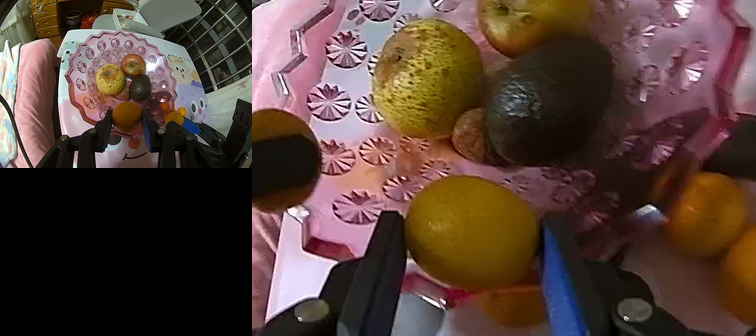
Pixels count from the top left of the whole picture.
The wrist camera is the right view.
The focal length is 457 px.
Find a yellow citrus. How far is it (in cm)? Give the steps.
Location: (471, 231)
Edges: (407, 234), (539, 234)
Apparent span = 539 − 407 = 132 px
True span ≈ 3.4 cm
Distance = focal length × true span ÷ apparent span = 457 × 3.4 ÷ 132 = 11.8 cm
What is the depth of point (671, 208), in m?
0.151
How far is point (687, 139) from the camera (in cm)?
16.9
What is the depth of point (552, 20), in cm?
24.0
